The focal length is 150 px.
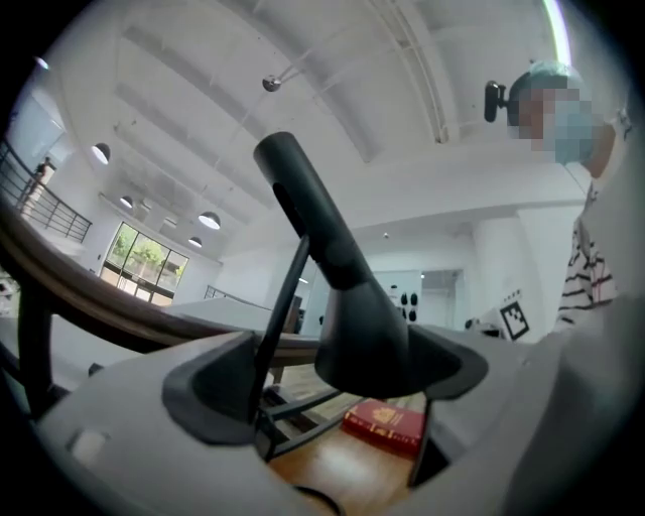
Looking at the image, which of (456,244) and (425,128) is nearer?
(425,128)

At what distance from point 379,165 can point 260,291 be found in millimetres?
3433

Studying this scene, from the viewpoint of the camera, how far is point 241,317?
1.504 m

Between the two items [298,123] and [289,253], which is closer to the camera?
[298,123]

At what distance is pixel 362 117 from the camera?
6.106 feet

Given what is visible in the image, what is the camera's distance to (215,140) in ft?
7.946

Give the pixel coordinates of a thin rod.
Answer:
(277, 323)

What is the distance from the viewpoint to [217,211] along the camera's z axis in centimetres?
442.8

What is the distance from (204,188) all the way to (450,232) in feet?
22.002

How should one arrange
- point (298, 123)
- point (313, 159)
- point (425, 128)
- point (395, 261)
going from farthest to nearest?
point (395, 261) > point (313, 159) > point (298, 123) > point (425, 128)

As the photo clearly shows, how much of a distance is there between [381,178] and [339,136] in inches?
43.14

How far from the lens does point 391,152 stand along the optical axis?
7.460 feet

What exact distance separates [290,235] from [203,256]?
5.116 metres

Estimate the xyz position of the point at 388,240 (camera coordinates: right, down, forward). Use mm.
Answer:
(1505, -406, 3794)

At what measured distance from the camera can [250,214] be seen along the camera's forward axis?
4.626 m

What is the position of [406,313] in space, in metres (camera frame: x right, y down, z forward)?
(1.609, 1.229, 2.909)

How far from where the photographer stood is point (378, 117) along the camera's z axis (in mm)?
1793

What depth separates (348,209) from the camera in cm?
224.6
